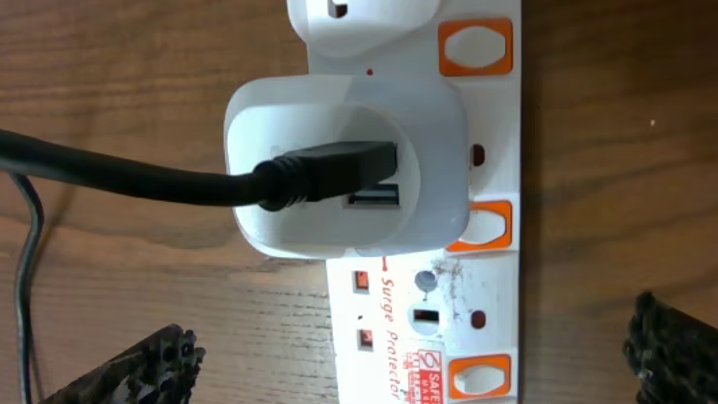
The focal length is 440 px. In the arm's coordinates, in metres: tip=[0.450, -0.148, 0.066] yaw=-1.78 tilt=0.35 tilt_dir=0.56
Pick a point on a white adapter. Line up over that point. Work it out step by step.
White adapter: at (431, 170)
Where the gripper would land: (430, 270)
Gap right in the image ≈ 0.005 m
Gap up in the image ≈ 0.037 m
Image right, in the arm's axes = (cos(yaw), sin(yaw)) = (cos(-1.78), sin(-1.78)) = (-0.208, -0.978)
Image up, in the arm's axes = (-sin(yaw), cos(yaw)) = (0.978, -0.208)
Move = gap right · image right + gap up · image up = 0.005 · (-0.208, -0.978) + 0.037 · (0.978, -0.208) = (0.035, -0.013) m
New position = tip + move = (0.450, -0.148) + (0.035, -0.013) = (0.485, -0.161) m
Length of the move = √(0.035² + (-0.013)²) = 0.037 m
Lined up to begin with (within 0.02 m)? 0.037 ≥ 0.02, so no
